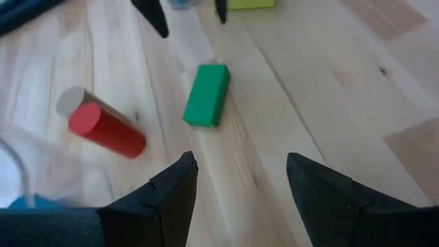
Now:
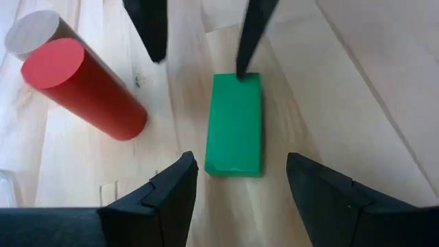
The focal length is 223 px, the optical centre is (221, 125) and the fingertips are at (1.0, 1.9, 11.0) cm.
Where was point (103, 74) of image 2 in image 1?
[114, 119]
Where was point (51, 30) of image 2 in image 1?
[81, 98]
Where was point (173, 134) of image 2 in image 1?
[163, 149]
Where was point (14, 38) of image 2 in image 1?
[59, 104]
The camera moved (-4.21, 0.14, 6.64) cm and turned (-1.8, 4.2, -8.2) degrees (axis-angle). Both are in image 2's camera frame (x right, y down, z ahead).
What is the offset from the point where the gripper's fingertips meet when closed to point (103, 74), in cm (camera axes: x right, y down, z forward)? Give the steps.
In image 1: (114, 119)
Lens distortion: small
Without the rotation = (114, 119) rotated by (1.8, -4.2, 8.2) degrees = (95, 95)
Parallax in y = 95 - 74 = 21 px
Pixels from centre = 95 - 125 = -30 px
Depth = (focal length * move down - pixels from centre * move ahead) / parallax = (223 * 0.14 - (-30) * 6.64) / 21 = (31.22 - (-199.2)) / 21 = 230.42 / 21 = 11.0 cm
Right of the camera = (x - centre x) * depth / focal length = (103 - 221) * 11.0 / 223 = -5.8 cm
Down from the camera = (y - centre y) * depth / focal length = (74 - 125) * 11.0 / 223 = -2.5 cm
Offset = (right, down, depth) - fingertips = (-5.8, -2.5, 11.0) - (1.0, 1.9, 11.0) = (-6.8, -4.4, 0.0) cm
Between the fingers? no
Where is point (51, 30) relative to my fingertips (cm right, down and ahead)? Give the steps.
In image 1: (81, 98)
Lens distortion: small
Without the rotation = (81, 98) rotated by (1.8, -4.2, 8.2) degrees = (62, 67)
Parallax in y = 67 - 30 = 37 px
Pixels from centre = 67 - 125 = -58 px
Depth = (focal length * move down - pixels from centre * move ahead) / parallax = (223 * 0.14 - (-58) * 6.64) / 37 = (31.22 - (-385.12)) / 37 = 416.34 / 37 = 11.3 cm
Right of the camera ≈ -8.8 cm
Down from the camera ≈ -4.9 cm
Offset = (right, down, depth) - fingertips = (-8.8, -4.9, 11.3) - (1.0, 1.9, 11.0) = (-9.8, -6.8, 0.3) cm
Between the fingers? no
